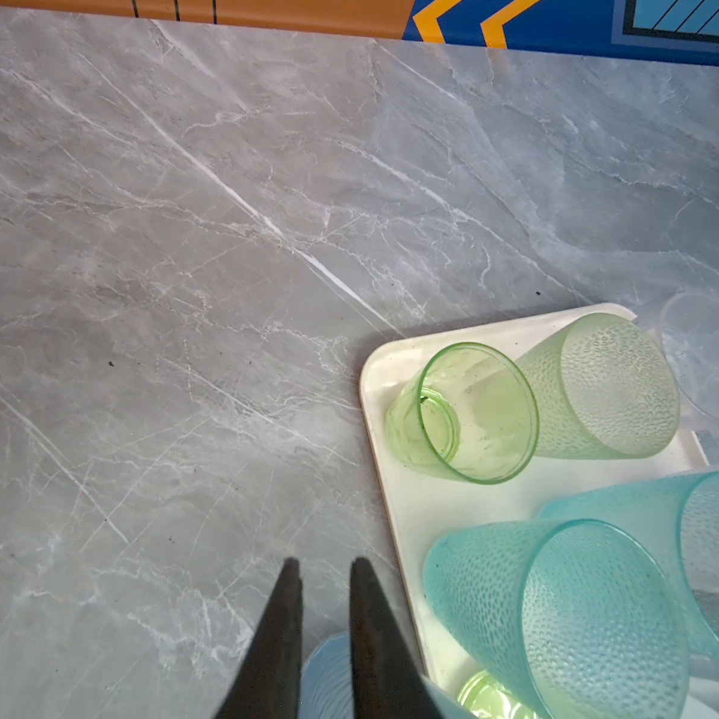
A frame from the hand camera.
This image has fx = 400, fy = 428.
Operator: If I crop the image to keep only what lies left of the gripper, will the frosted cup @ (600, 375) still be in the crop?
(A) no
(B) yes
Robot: (A) no
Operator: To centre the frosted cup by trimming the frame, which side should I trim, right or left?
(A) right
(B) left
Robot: (B) left
